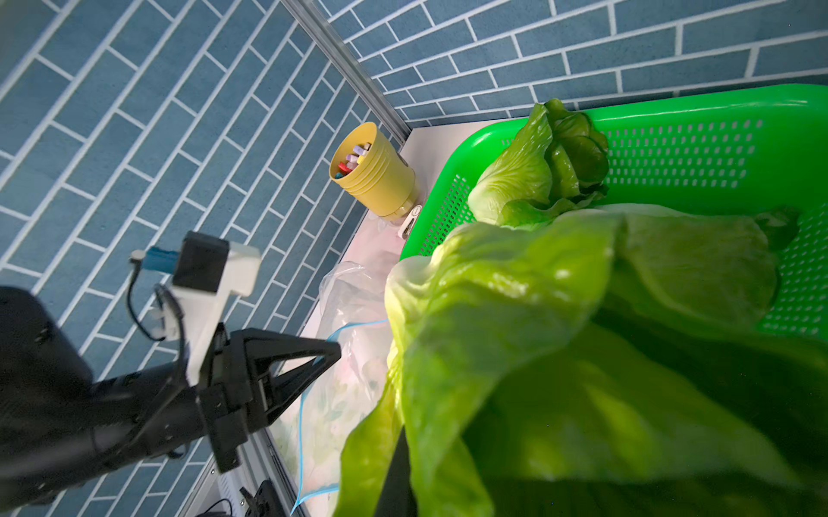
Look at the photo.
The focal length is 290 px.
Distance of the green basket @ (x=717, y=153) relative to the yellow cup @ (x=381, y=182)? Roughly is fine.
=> ~41 centimeters.
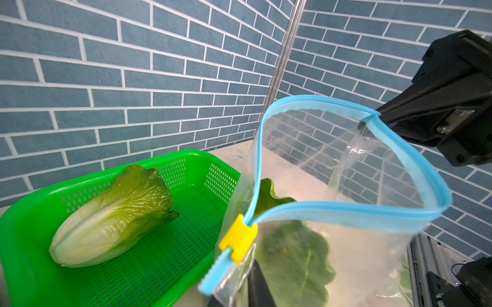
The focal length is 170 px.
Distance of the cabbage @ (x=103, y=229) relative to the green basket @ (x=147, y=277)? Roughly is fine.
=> ~11 centimeters.
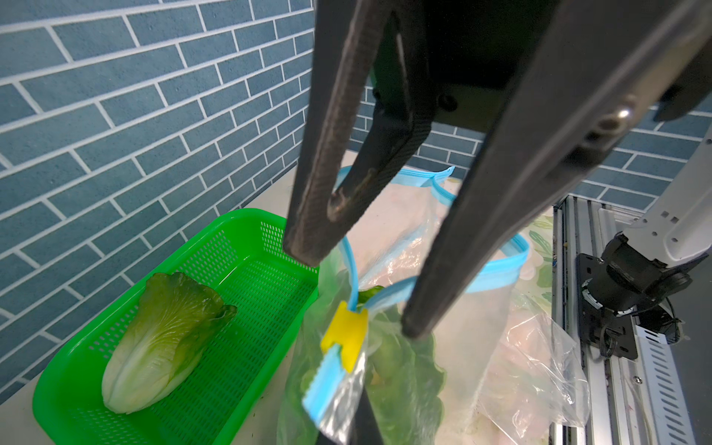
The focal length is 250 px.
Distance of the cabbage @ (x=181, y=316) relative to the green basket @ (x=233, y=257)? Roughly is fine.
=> ~17 centimeters.
